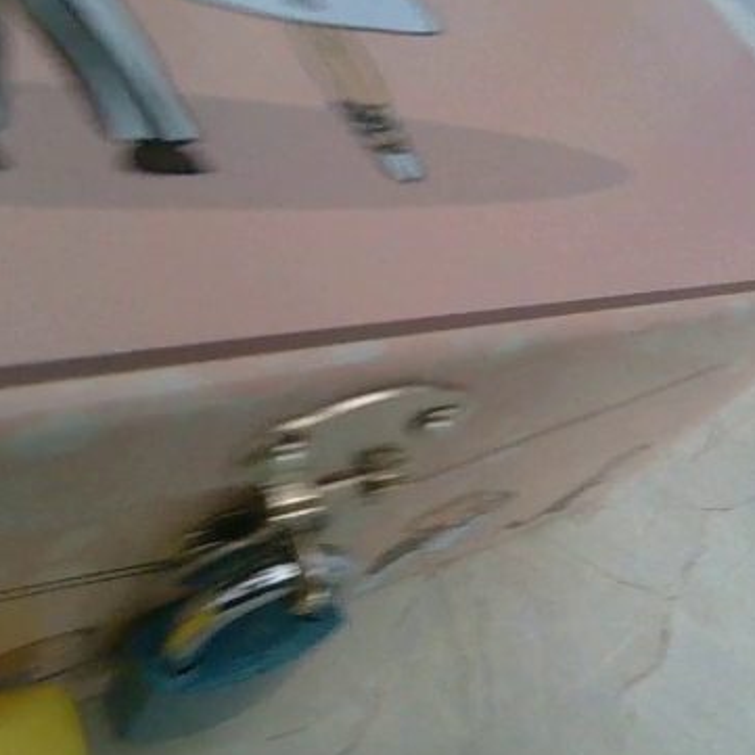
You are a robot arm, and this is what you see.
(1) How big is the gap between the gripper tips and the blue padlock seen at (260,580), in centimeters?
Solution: 2.9
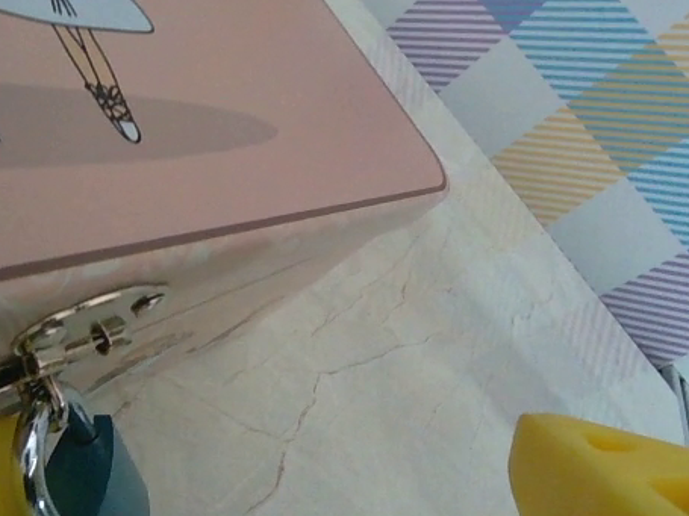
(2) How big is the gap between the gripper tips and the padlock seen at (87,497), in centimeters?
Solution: 2.9
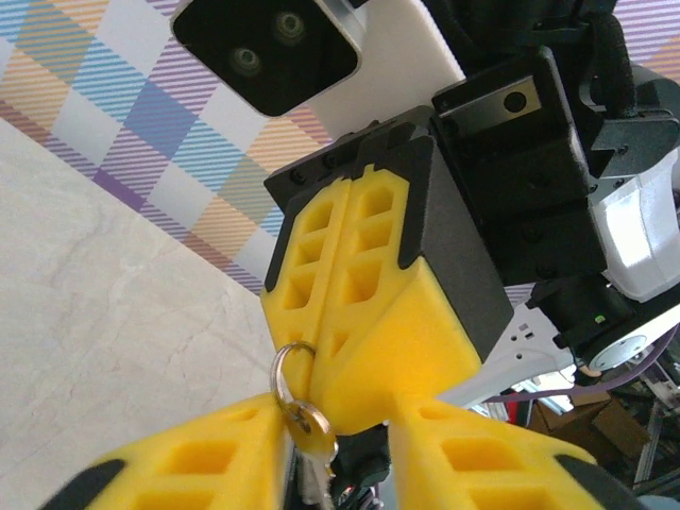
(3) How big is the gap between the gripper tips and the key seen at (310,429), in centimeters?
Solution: 0.8
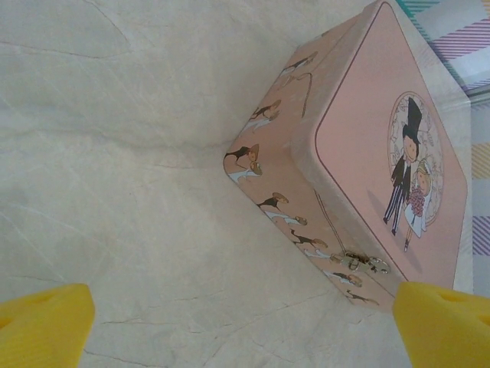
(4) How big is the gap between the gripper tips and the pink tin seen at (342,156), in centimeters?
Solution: 12.1
